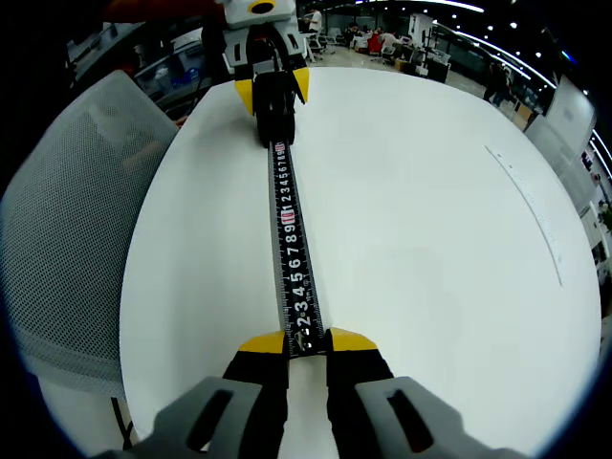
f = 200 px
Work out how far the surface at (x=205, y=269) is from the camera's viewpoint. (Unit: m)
about 0.152 m

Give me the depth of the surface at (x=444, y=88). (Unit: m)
about 0.456 m

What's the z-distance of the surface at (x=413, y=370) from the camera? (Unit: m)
about 0.108 m

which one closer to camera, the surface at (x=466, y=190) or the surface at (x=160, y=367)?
the surface at (x=160, y=367)

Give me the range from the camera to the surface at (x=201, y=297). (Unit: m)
about 0.139 m

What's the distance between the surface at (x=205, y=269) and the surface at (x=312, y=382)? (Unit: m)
about 0.121 m

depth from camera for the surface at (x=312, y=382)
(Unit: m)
about 0.109 m

